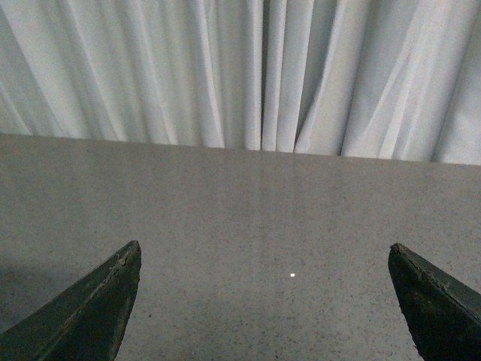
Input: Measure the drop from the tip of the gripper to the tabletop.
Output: About 9 in.
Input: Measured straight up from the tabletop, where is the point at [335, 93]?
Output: About 5 in.
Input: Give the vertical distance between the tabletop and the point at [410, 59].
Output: About 8 in.
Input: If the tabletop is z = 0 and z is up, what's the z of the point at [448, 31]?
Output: About 10 in.
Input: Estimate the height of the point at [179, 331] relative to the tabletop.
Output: About 0 in.
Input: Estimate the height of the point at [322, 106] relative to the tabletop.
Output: About 4 in.
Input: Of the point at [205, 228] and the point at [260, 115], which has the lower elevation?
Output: The point at [205, 228].
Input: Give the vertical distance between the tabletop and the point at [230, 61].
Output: About 8 in.
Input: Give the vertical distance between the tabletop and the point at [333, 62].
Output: About 8 in.
